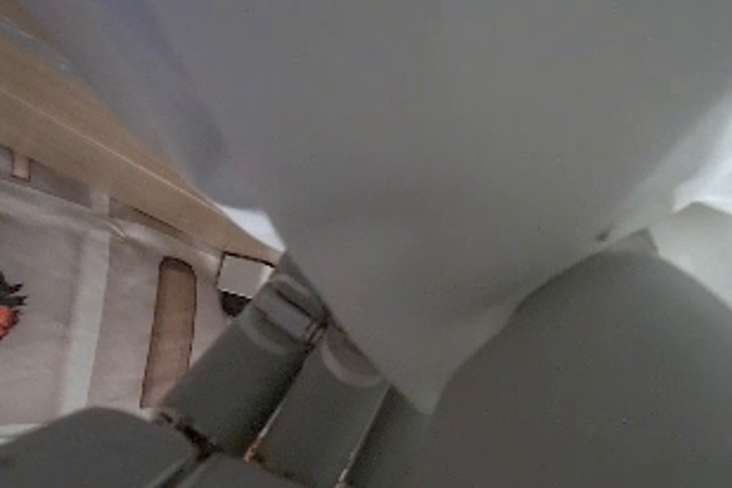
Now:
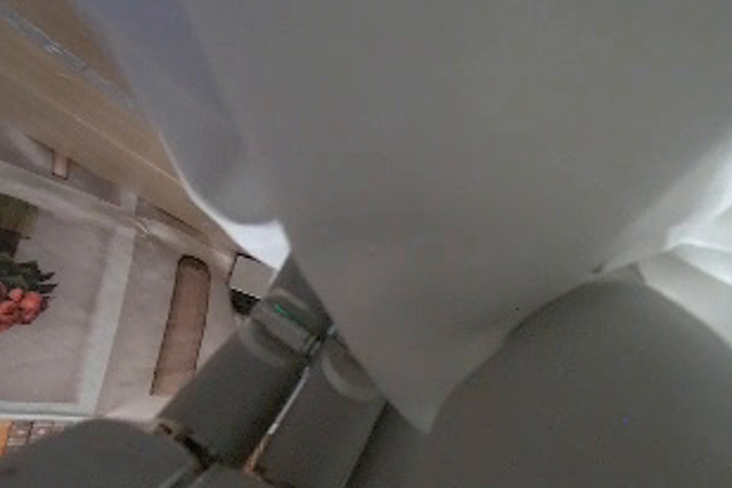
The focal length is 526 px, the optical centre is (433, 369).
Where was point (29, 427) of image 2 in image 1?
hidden
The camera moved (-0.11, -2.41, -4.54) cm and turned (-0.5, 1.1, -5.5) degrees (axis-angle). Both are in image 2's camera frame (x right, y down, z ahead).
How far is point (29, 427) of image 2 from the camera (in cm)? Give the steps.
Match in image 1: hidden, so can't triangulate
Depth ~ 51.1 cm
